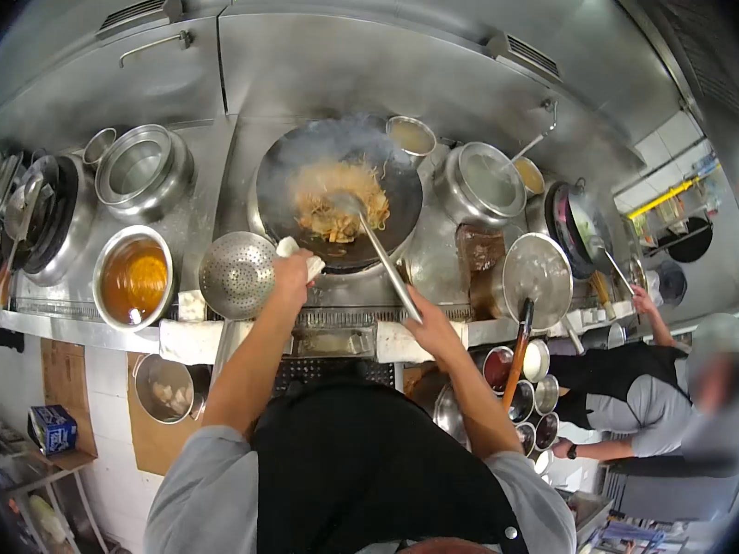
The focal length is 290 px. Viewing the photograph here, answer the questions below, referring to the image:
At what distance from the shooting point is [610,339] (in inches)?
56.51

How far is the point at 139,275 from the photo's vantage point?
25.98 inches

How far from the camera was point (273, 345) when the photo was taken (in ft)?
1.477

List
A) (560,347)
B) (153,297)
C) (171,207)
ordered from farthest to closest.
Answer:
(560,347) → (171,207) → (153,297)

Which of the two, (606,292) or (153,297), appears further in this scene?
(606,292)

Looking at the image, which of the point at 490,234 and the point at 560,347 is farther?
the point at 560,347

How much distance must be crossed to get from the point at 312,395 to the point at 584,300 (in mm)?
1594

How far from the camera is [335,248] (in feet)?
2.427

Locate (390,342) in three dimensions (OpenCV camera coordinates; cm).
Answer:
(5.9, 18.6, 79.5)

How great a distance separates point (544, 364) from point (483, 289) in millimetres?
395

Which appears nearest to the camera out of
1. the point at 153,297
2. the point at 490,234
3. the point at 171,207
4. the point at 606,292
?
the point at 153,297

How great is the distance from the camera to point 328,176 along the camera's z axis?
803 millimetres

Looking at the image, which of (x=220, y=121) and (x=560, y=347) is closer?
(x=220, y=121)

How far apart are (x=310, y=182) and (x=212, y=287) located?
415 millimetres

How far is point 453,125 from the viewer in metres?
1.130

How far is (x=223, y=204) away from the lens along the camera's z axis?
2.747 ft

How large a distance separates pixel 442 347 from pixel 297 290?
0.974 ft

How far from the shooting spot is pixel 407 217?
795 millimetres

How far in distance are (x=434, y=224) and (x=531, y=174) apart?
595 millimetres

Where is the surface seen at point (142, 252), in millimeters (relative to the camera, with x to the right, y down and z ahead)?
(-777, -87, 741)

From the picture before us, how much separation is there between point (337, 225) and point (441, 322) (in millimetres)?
403

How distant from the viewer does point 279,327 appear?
47.4 cm

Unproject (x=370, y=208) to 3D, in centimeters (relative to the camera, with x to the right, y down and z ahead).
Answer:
(0.4, -19.8, 81.3)
